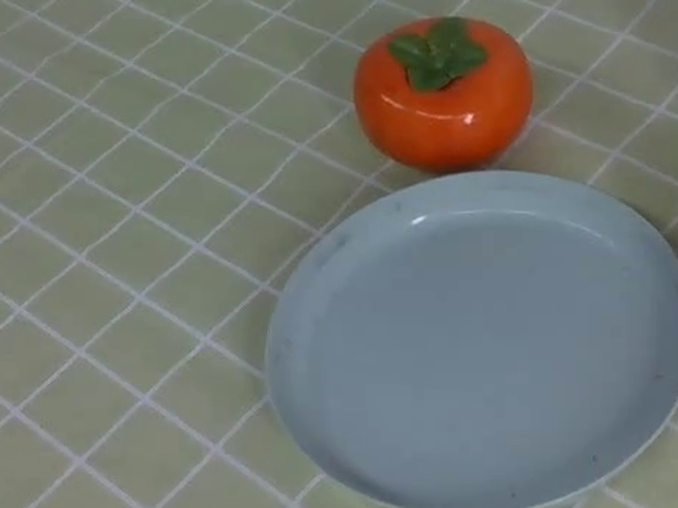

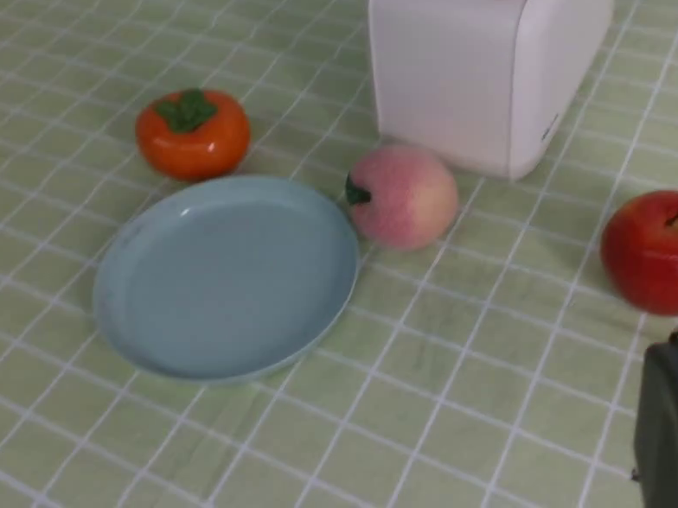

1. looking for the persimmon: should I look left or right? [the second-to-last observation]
right
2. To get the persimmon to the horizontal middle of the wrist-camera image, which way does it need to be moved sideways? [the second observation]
right
